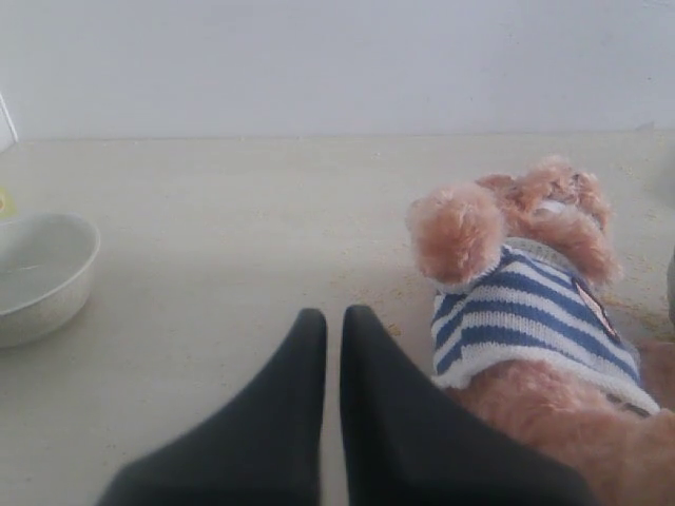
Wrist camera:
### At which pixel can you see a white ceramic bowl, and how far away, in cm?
(37, 274), 44.2 centimeters

